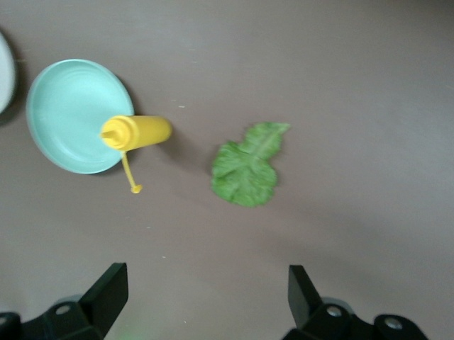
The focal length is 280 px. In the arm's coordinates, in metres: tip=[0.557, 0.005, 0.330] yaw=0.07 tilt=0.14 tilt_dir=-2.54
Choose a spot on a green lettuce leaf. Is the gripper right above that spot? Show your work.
Green lettuce leaf: pixel (245, 180)
Going straight down, the gripper lands at: (243, 171)
Gap right in the picture ≈ 0.002 m
Gap up in the picture ≈ -0.016 m
Picture right, in the arm's axes = (cos(yaw), sin(yaw)) = (cos(0.07), sin(0.07)) = (0.998, 0.070)
Picture up, in the arm's axes = (-sin(yaw), cos(yaw)) = (-0.070, 0.998)
Move = gap right · picture right + gap up · picture up = 0.002 · (0.998, 0.070) + (-0.016) · (-0.070, 0.998) = (0.003, -0.016) m
New position = tip + move = (0.557, 0.005) + (0.003, -0.016) = (0.560, -0.011) m
Distance to move = √(0.003² + (-0.016)²) = 0.016 m
Lined up (within 0.02 m)? 0.016 < 0.02, so yes
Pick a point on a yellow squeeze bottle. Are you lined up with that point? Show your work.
Yellow squeeze bottle: pixel (125, 134)
Going straight down, the gripper lands at: (243, 171)
Gap right in the picture ≈ -0.140 m
Gap up in the picture ≈ 0.072 m
Picture right, in the arm's axes = (cos(yaw), sin(yaw)) = (cos(0.07), sin(0.07)) = (0.998, 0.070)
Picture up, in the arm's axes = (-sin(yaw), cos(yaw)) = (-0.070, 0.998)
Move = gap right · picture right + gap up · picture up = -0.140 · (0.998, 0.070) + 0.072 · (-0.070, 0.998) = (-0.145, 0.062) m
New position = tip + move = (0.557, 0.005) + (-0.145, 0.062) = (0.412, 0.067) m
Distance to move = √((-0.145)² + 0.062²) = 0.158 m
Lined up (within 0.02 m)? 0.158 ≥ 0.02, so no
